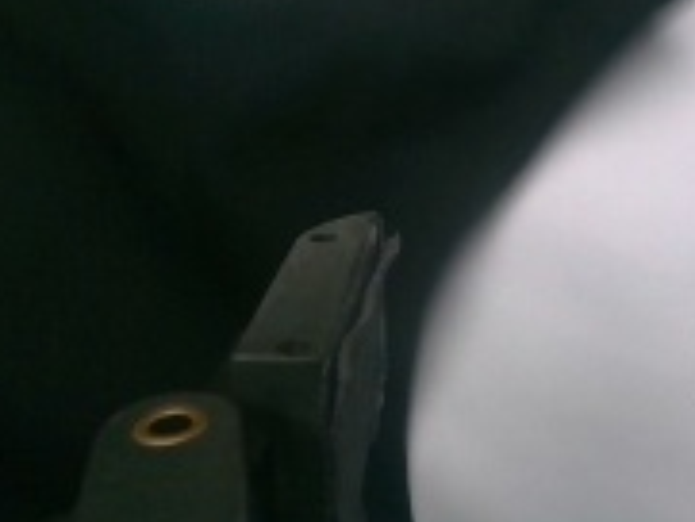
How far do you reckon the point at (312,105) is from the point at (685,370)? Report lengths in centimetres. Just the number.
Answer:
9.2
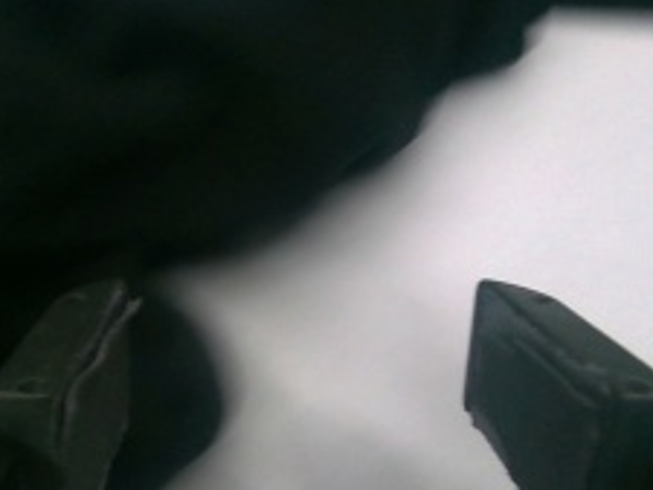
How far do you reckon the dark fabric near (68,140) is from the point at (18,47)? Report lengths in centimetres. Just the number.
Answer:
3.6
